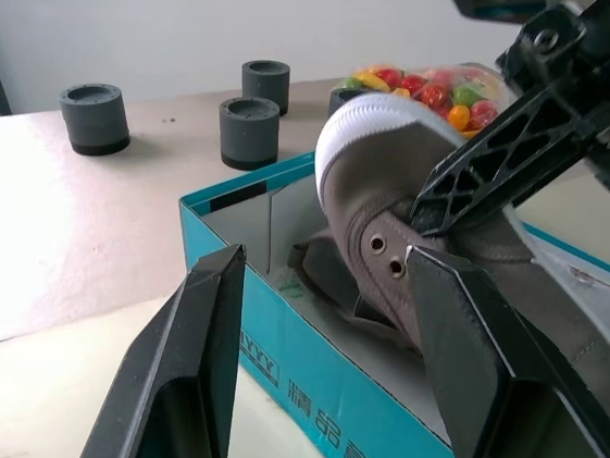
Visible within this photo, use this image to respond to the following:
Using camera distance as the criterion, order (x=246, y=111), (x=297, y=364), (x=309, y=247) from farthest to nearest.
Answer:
(x=246, y=111) > (x=309, y=247) > (x=297, y=364)

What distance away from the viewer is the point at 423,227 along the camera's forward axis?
0.528 feet

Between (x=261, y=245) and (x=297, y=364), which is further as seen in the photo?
(x=261, y=245)

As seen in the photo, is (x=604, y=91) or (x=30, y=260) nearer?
(x=604, y=91)

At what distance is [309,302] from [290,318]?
0.305 ft

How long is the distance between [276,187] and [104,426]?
0.206 meters

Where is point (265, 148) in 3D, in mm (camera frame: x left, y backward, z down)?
(38, -411, -77)

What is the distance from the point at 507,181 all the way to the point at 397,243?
1.73 inches

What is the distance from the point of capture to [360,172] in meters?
0.169

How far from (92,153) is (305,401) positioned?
336 mm

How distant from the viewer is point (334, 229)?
0.614 feet

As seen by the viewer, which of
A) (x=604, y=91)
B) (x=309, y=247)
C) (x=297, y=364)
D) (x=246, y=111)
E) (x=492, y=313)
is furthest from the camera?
(x=246, y=111)

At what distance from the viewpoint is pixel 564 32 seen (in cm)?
13.7

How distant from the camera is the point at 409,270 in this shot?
0.102m

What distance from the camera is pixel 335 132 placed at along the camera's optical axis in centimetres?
17.2

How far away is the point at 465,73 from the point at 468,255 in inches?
15.57

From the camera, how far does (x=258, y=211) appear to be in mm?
256

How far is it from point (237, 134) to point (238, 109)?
41 mm

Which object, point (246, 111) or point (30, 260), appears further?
point (246, 111)

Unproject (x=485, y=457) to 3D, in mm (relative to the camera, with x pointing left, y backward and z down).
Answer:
(-28, -66, 36)

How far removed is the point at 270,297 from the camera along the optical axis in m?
0.186

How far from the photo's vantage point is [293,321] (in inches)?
7.06

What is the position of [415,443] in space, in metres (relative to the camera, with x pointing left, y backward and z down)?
(-0.038, -0.147, 0.074)
